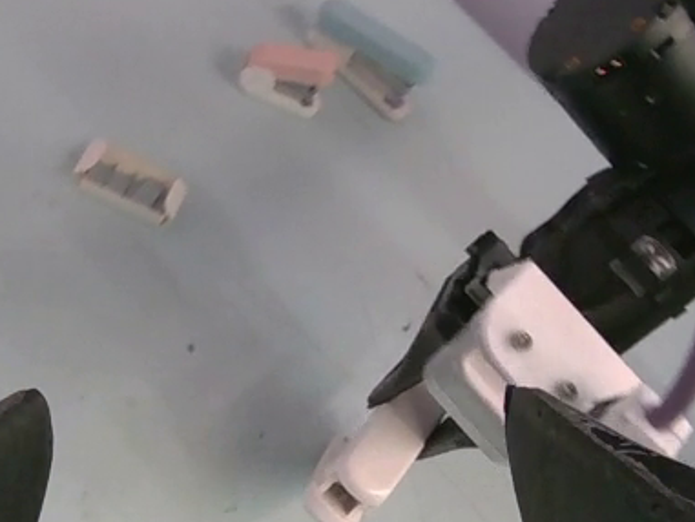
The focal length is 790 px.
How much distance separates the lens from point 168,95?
21.54 inches

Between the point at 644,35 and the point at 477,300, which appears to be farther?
the point at 477,300

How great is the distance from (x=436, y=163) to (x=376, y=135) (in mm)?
56

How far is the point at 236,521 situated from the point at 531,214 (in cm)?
38.8

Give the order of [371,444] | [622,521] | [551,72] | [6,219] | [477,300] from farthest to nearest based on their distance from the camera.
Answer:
[6,219]
[371,444]
[477,300]
[551,72]
[622,521]

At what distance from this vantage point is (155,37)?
0.573 m

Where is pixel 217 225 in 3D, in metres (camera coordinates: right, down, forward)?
(-0.085, -0.022, 0.503)

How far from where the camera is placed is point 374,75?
2.114 ft

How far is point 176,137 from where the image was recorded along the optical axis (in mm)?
528

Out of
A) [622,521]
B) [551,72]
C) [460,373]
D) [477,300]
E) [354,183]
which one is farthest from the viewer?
[354,183]

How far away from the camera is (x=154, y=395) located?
16.35 inches

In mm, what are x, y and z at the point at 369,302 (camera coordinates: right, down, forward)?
(13, 28, 531)

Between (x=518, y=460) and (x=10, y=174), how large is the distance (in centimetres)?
39.3

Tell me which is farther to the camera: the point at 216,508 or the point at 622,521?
the point at 216,508

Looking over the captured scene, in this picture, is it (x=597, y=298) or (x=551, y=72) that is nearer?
(x=551, y=72)

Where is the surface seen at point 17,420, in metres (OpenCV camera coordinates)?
(-0.055, 0.027, 0.125)

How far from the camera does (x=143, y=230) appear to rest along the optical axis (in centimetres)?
47.2

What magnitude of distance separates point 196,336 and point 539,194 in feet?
1.196

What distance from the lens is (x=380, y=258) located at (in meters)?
0.558

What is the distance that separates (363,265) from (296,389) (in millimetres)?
119

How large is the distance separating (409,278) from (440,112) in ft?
0.642

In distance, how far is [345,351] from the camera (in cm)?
49.7

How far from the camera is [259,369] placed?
45.9 centimetres
